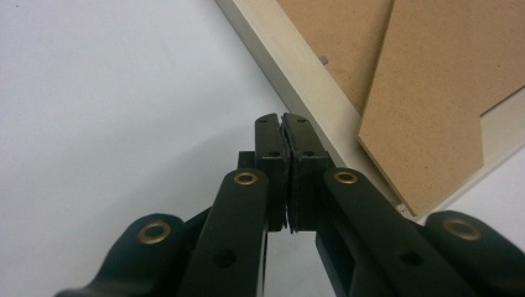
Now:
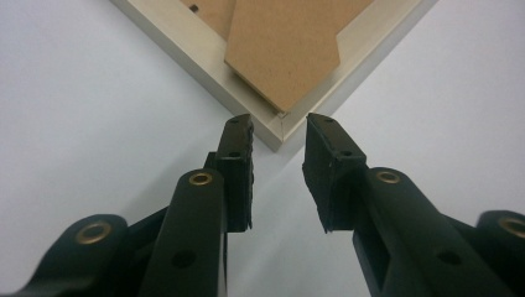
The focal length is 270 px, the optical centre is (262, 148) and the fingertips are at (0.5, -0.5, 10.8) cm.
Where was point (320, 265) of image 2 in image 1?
out of view
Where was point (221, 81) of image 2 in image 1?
[341, 152]
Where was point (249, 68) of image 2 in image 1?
[383, 152]
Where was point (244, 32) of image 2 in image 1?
[382, 107]
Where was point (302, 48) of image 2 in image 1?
[443, 139]
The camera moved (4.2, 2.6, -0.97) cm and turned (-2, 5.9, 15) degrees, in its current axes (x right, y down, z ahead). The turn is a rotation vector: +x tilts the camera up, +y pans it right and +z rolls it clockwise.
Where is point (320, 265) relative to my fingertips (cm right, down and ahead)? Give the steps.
In image 1: out of view, so can't triangulate
Estimated depth: about 13.6 cm
Right of the camera = (x - centre x) * depth / focal length = (320 - 262) * 13.6 / 270 = 2.9 cm
Down from the camera = (y - centre y) * depth / focal length = (265 - 148) * 13.6 / 270 = 5.9 cm
Offset = (right, down, depth) - fingertips = (2.9, 5.9, 13.6) - (0.5, -0.5, 10.8) = (2.4, 6.4, 2.8) cm
Between the fingers? no
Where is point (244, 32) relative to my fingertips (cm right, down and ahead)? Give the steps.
In image 1: (382, 107)
Lens distortion: small
With the camera's turn undone = (382, 107) rotated by (2, -5.9, -15) degrees = (336, 74)
Shift in x = 336 - 244 = 92 px
Pixels from centre = 336 - 262 = 74 px
Depth = (focal length * move right - pixels from centre * move ahead) / shift = (270 * 4.2 - 74 * (-0.97)) / 92 = (1134 - (-71.78)) / 92 = 1205.78 / 92 = 13.1 cm
Right of the camera = (x - centre x) * depth / focal length = (244 - 262) * 13.1 / 270 = -0.9 cm
Down from the camera = (y - centre y) * depth / focal length = (32 - 148) * 13.1 / 270 = -5.6 cm
Offset = (right, down, depth) - fingertips = (-0.9, -5.6, 13.1) - (0.5, -0.5, 10.8) = (-1.4, -5.1, 2.3) cm
Between the fingers? no
